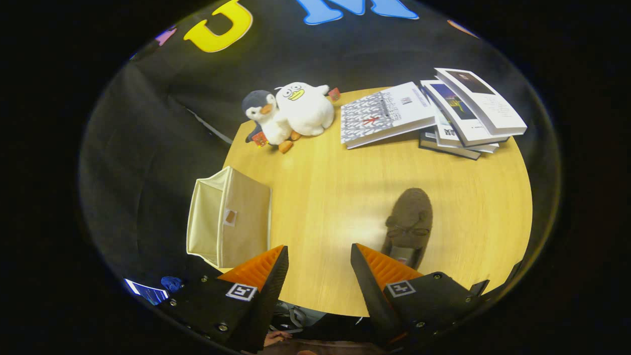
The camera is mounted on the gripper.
**Question:** Give the depth of the spot at pixel (222, 83) relative to the camera. [meters] Roughly is fine. Answer in JSON.
**Answer:** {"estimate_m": 0.55}

**Question:** Which has the lower depth value, the cream fabric storage box near (228, 222) or the round wooden table near (334, 197)? Answer in JSON.
**Answer:** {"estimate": "cream fabric storage box"}

**Question:** Give an estimate of the distance between the cream fabric storage box near (228, 222) and the spot at pixel (307, 125). [meters] Roughly is fine. Answer in JSON.
**Answer:** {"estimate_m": 0.36}

**Question:** The spot at pixel (240, 90) and the grey penguin near (266, 119): which is further from the camera? Answer in JSON.
**Answer:** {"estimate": "spot at pixel (240, 90)"}

